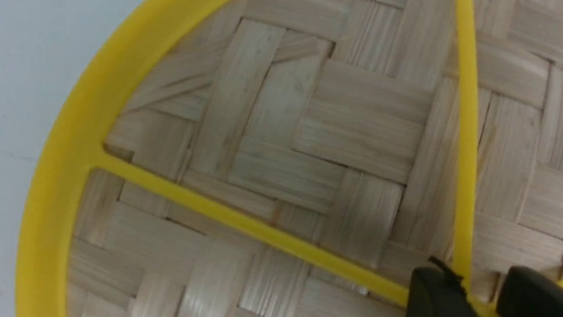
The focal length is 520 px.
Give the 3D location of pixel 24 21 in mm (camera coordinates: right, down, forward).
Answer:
(-107, -57, 217)

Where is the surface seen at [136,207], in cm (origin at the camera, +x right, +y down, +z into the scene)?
(-3.9, 1.3, 13.8)

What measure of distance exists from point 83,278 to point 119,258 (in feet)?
0.037

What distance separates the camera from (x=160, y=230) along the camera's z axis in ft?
0.448

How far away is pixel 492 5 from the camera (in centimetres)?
14.1

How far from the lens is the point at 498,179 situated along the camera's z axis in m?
0.131

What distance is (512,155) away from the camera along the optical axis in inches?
5.21

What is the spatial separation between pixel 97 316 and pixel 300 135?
2.82 inches

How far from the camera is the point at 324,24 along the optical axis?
14.4 centimetres

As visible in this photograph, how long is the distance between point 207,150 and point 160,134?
0.56 inches

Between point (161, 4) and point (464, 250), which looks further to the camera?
point (161, 4)

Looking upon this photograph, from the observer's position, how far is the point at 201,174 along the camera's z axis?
0.454 ft

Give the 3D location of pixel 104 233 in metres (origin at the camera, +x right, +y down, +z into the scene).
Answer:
(-0.047, 0.020, 0.138)

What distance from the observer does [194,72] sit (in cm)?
14.5

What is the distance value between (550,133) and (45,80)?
18.4 centimetres

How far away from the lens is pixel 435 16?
140 mm

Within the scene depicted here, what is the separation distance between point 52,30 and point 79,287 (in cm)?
12.6

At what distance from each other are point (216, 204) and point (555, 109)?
0.294 ft

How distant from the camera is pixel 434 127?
133 mm
